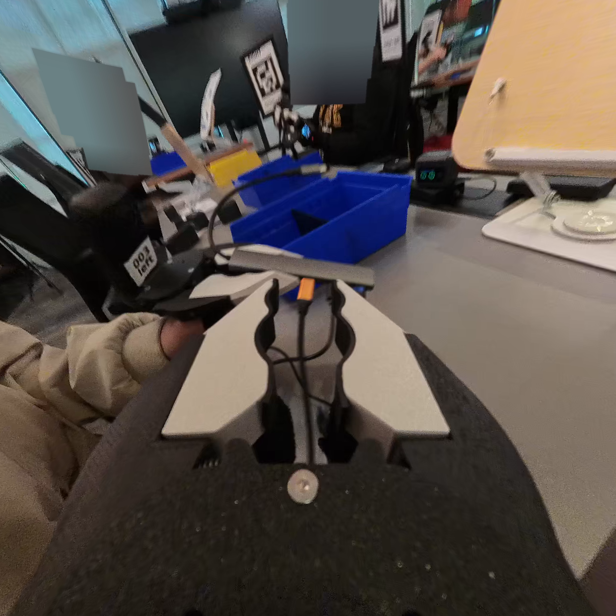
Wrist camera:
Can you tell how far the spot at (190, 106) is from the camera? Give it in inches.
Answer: 119.1 in
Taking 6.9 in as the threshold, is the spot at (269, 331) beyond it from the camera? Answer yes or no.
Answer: No
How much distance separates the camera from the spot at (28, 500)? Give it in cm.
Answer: 20.2 cm
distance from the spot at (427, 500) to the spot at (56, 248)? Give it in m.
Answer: 1.463 m
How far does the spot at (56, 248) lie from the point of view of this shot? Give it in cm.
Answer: 104.2 cm
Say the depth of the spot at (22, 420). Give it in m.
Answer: 0.242 m
